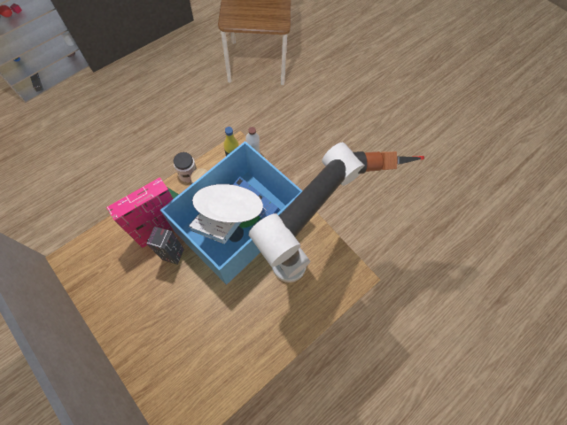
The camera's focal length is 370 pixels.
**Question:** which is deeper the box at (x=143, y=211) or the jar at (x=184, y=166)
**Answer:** I'd go with the jar.

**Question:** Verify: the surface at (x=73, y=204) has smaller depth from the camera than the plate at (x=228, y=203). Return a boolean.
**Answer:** False

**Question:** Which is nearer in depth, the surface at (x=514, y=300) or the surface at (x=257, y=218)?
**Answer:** The surface at (x=257, y=218) is closer.

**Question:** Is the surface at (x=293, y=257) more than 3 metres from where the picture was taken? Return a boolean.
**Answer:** False

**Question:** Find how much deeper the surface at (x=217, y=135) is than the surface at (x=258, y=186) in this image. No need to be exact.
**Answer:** About 0.9 metres.

